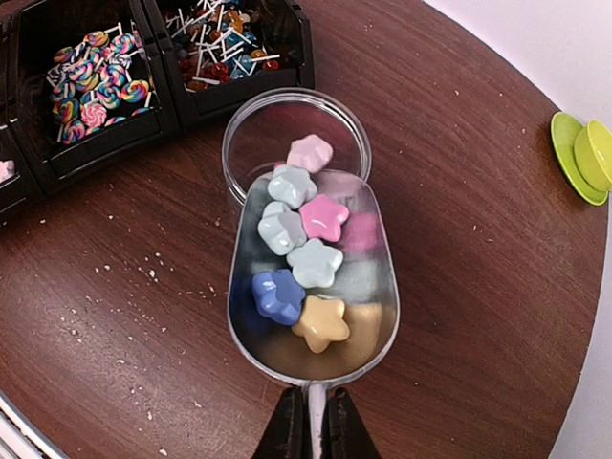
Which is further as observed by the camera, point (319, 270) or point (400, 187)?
point (400, 187)

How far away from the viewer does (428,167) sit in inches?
11.98

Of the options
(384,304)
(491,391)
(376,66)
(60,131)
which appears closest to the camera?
(384,304)

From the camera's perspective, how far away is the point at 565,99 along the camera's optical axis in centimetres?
39.2

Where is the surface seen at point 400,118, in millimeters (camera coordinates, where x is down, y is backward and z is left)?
(-113, -315, -92)

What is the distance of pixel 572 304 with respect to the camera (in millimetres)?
301

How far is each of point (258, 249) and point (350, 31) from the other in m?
0.334

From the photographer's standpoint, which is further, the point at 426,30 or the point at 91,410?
the point at 426,30

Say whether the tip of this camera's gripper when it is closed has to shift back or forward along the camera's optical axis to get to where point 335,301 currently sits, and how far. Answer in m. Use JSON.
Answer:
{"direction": "forward", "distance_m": 0.025}

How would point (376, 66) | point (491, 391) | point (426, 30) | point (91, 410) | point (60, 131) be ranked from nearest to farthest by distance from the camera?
point (91, 410)
point (60, 131)
point (491, 391)
point (376, 66)
point (426, 30)

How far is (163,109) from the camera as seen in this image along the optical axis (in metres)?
0.211

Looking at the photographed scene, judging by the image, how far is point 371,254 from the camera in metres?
0.123

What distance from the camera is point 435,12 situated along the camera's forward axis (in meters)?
0.395

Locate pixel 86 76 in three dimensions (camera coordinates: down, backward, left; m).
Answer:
(-0.138, -0.224, 0.204)

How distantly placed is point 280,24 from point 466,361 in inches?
13.82

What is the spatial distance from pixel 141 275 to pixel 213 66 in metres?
0.190

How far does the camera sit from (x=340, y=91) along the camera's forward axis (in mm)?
310

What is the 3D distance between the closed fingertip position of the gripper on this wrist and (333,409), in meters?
0.018

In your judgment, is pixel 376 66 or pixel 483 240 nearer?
pixel 483 240

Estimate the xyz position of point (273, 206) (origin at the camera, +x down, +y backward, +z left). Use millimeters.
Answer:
(-9, -135, 16)

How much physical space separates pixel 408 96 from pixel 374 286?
28.1 cm

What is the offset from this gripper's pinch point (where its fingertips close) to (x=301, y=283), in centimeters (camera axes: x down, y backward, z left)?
(-3.3, -2.9, 0.5)

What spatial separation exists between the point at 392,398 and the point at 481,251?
0.165 meters

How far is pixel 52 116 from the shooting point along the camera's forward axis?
0.213 m

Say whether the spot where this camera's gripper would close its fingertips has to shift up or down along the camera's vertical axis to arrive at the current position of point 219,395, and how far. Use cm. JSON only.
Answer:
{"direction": "down", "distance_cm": 7.2}

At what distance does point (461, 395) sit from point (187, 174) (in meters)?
0.313

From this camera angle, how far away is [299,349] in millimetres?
107
